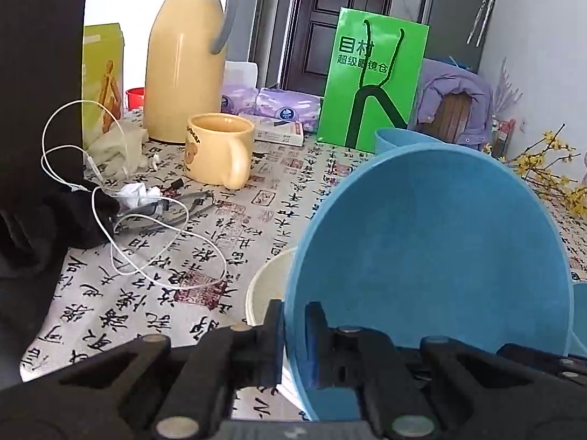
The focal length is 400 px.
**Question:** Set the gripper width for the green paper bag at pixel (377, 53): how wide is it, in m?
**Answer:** Around 0.170 m across.

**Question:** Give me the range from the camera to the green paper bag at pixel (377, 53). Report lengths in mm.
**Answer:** I'd say 699 mm.

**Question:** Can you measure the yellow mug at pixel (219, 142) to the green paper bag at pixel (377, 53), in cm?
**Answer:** Roughly 37.9 cm in a straight line.

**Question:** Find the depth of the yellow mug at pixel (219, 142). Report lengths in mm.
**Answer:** 502 mm, roughly.

